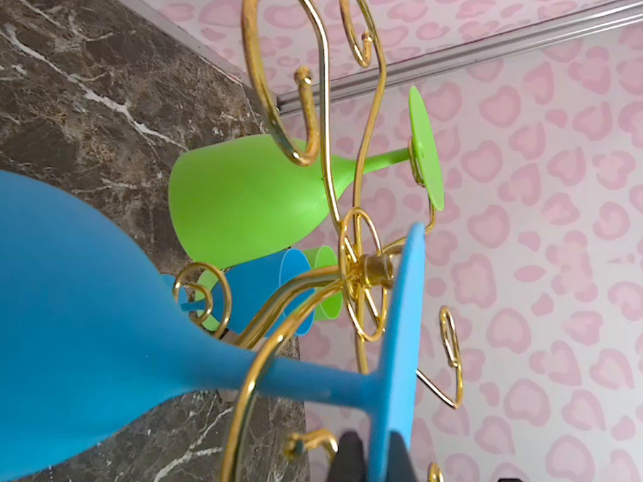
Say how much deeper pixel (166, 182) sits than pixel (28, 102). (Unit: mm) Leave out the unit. 152
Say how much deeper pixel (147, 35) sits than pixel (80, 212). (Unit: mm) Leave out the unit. 456
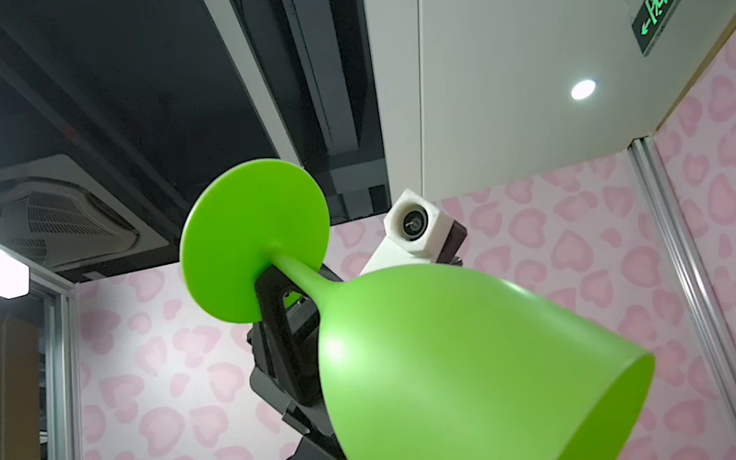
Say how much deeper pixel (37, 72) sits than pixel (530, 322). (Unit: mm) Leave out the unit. 2168
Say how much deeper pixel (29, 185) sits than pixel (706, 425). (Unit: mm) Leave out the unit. 1875
